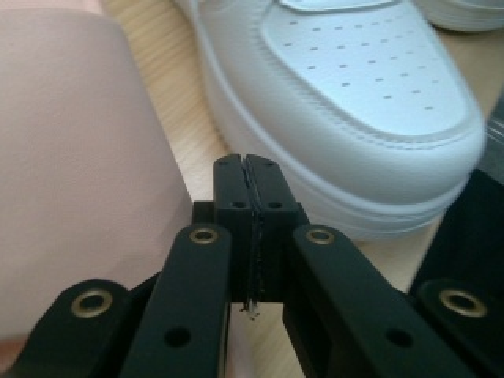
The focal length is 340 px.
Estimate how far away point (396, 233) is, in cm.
12.7
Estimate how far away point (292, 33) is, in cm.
12.2
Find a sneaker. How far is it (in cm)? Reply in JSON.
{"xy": [342, 100], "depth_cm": 11.3}
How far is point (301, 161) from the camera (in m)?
0.127
